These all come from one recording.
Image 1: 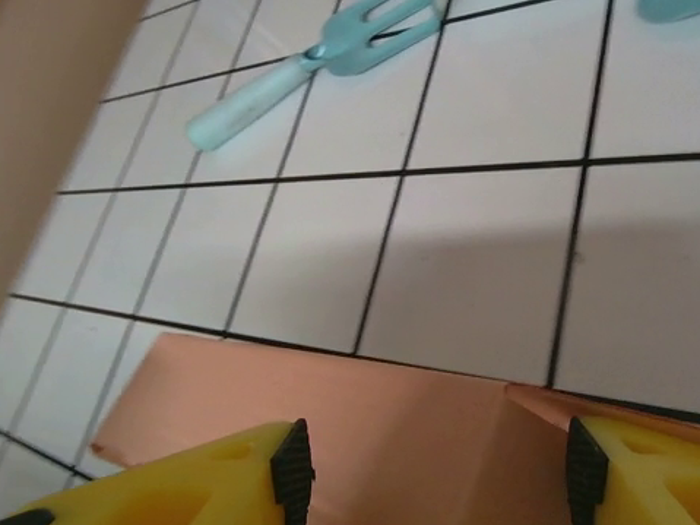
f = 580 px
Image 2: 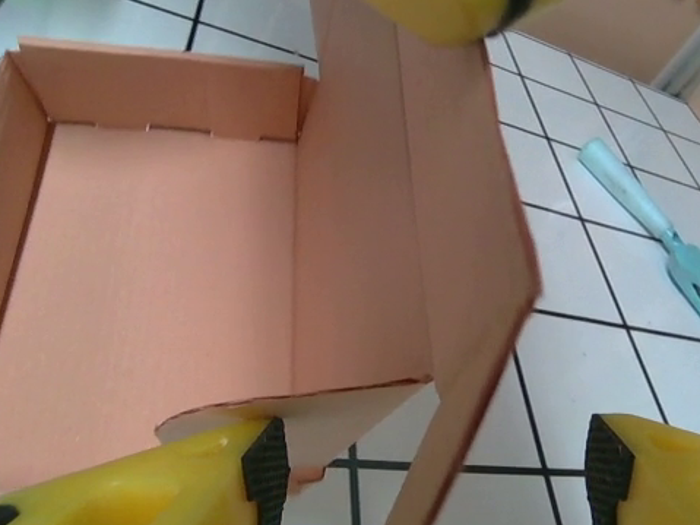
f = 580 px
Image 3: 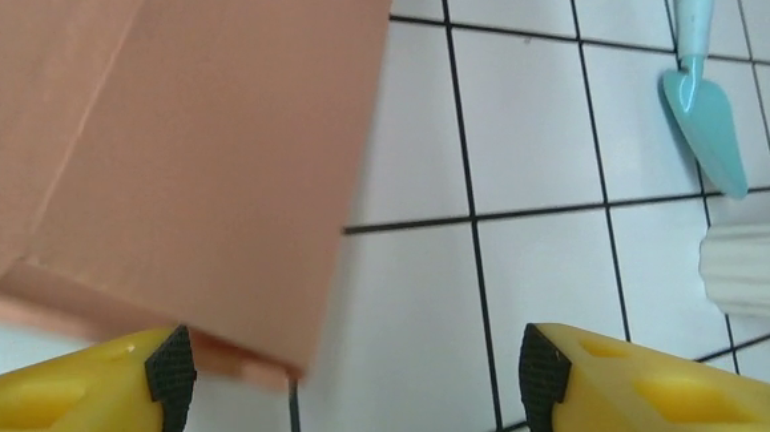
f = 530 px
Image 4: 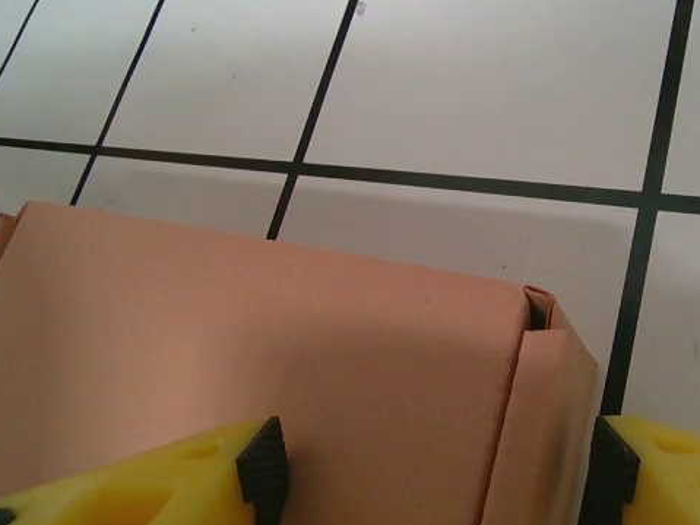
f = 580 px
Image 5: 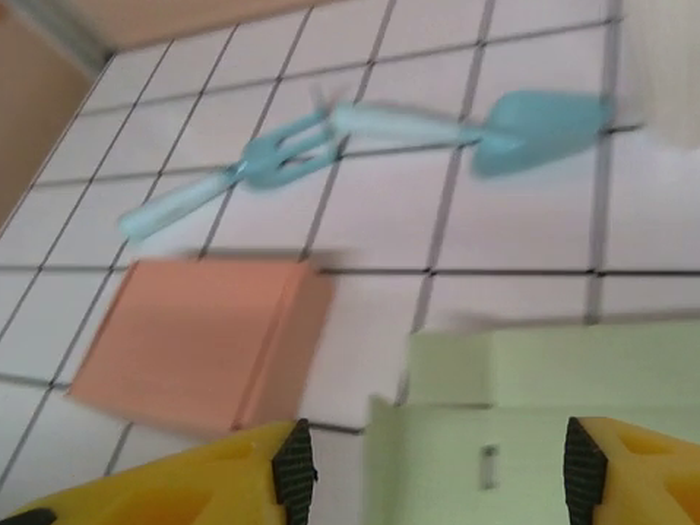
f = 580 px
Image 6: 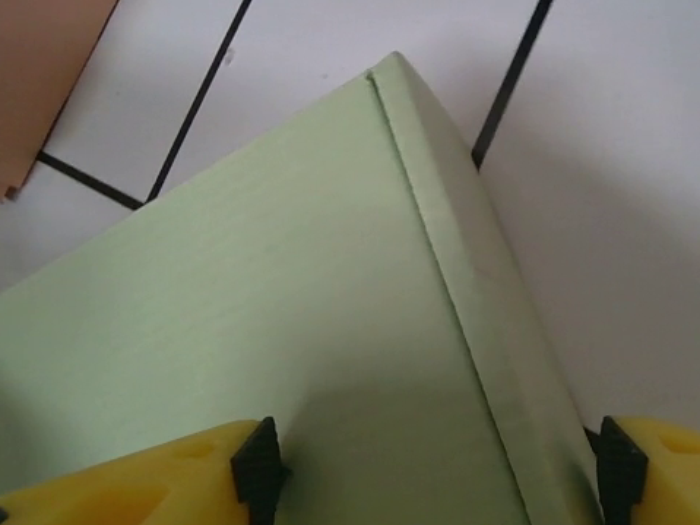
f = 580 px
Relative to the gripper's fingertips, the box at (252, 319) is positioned 3.4cm left, 1.2cm up and 2.0cm forward.
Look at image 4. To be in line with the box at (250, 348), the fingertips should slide 3.4cm left.
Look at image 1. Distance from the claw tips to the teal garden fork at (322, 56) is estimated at 32.8cm.
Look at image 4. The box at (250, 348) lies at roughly 10.6cm from the camera.
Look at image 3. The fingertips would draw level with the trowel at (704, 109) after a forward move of 26.2cm.
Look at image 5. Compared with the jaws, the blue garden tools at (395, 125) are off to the left.
